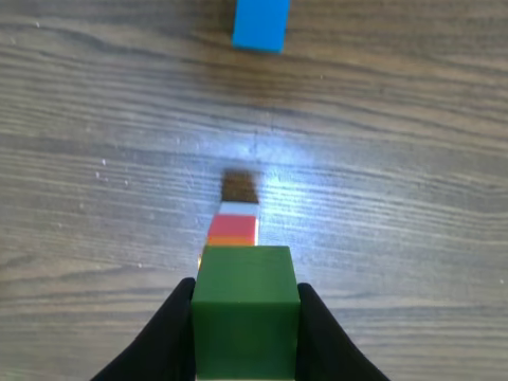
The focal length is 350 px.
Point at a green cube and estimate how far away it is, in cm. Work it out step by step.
Location: (247, 296)
Endpoints: (193, 313), (298, 313)
Apparent span = 298 - 193 = 105 px
Actual span: about 2.5 cm
Depth = focal length * actual span / apparent span = 350 * 2.5 / 105 = 8.3 cm
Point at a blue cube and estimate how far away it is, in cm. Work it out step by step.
Location: (260, 22)
Endpoints: (235, 20), (285, 26)
Apparent span = sqrt((285 - 235)^2 + (26 - 20)^2) = 50 px
Actual span: about 2.5 cm
Depth = focal length * actual span / apparent span = 350 * 2.5 / 50 = 17.5 cm
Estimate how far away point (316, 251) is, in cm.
24.3
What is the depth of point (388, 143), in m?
0.215
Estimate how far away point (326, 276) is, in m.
0.250
